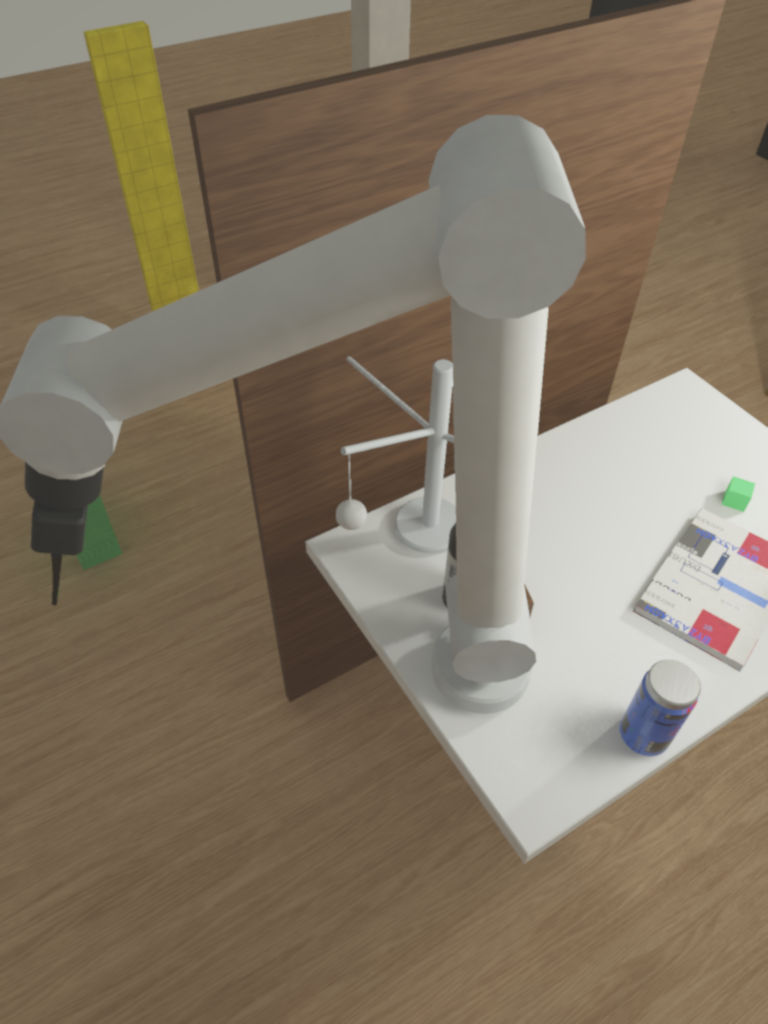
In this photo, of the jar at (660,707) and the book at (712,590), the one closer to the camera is the jar.
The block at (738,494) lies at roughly 1.224 metres from the camera.
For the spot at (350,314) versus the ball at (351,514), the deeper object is the ball at (351,514).
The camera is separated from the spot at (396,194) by 1.066 metres.
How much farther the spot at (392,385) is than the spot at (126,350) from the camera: 0.657 metres.
